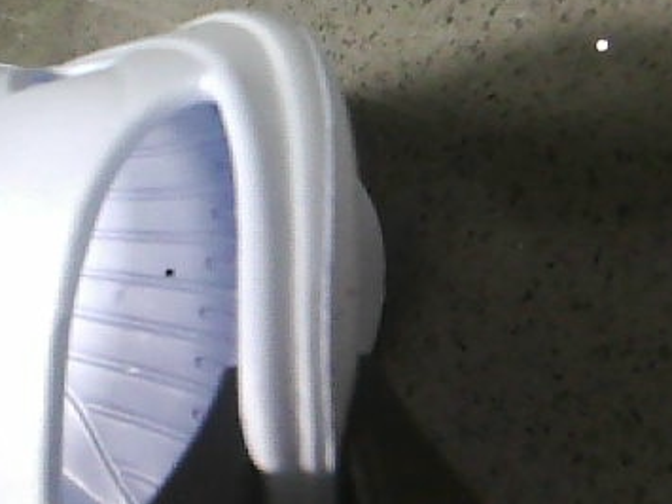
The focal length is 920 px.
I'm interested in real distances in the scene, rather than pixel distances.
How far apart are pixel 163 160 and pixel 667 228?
3.82 inches

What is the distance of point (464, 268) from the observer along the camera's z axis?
0.736 feet

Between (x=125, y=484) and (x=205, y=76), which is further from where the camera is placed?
(x=125, y=484)

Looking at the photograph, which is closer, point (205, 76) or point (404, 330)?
point (205, 76)

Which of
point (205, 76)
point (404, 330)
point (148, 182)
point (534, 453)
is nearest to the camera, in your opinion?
point (205, 76)

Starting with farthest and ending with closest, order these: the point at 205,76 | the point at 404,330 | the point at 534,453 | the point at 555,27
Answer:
the point at 404,330
the point at 555,27
the point at 534,453
the point at 205,76

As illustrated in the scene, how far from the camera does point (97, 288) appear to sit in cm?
17.7

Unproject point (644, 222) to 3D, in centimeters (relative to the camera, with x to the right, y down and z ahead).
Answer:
(6.1, -0.6, 18.6)

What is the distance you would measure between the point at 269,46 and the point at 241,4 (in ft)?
0.819

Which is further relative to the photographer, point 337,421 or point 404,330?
point 404,330

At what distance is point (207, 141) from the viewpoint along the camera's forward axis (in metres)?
0.157

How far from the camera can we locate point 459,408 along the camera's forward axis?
21.6 cm

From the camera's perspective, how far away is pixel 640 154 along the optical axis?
19.0 cm

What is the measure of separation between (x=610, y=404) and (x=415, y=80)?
10.9 cm

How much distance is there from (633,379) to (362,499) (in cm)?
10.8

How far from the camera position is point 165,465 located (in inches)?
6.51

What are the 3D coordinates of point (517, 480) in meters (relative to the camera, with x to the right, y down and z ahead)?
(0.037, 0.047, 0.198)

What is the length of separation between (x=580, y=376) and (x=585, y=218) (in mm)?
33

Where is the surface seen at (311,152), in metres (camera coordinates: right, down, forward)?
(-0.003, -0.012, 0.107)

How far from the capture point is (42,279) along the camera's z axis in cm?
12.2

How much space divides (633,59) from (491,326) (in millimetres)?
66

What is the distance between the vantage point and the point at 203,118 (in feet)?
0.498

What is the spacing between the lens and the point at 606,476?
182mm
